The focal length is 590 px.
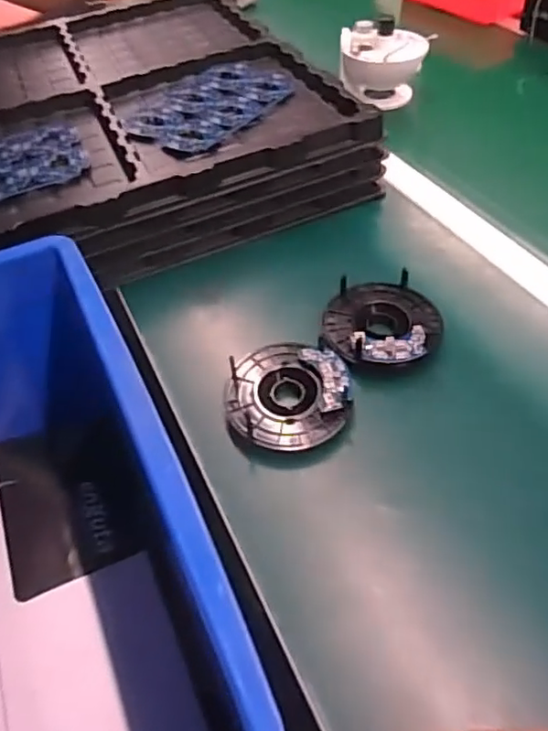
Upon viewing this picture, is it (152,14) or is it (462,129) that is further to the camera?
(462,129)

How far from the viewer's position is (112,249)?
0.571 metres

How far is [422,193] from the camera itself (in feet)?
2.215

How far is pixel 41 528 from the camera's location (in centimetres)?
54.5

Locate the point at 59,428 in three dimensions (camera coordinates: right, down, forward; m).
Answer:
(-0.217, 0.060, 0.598)

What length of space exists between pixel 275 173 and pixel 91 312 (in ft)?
0.902

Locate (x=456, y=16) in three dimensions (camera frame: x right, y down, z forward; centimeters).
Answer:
(34.1, -65.4, 102.7)

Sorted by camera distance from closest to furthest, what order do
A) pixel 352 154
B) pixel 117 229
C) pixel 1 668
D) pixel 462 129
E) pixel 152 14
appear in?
1. pixel 1 668
2. pixel 117 229
3. pixel 352 154
4. pixel 152 14
5. pixel 462 129

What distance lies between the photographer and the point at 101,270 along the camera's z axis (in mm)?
578

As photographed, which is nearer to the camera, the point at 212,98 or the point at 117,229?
the point at 117,229

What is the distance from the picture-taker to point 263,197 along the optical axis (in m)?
0.607

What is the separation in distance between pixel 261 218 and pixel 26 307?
0.940ft

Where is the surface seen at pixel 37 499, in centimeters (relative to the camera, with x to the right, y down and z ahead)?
(-22.4, 12.1, 56.6)

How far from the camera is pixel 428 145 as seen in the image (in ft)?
3.505

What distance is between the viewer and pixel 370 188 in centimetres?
66.2

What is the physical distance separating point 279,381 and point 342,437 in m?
0.068

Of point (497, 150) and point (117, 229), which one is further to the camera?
point (497, 150)

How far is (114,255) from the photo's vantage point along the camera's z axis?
581 millimetres

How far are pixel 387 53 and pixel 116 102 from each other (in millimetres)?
375

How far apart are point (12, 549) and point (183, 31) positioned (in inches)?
31.50

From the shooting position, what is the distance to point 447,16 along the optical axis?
1.042m

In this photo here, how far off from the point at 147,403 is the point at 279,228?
0.342m

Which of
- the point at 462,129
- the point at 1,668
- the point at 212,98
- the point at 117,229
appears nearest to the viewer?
the point at 1,668
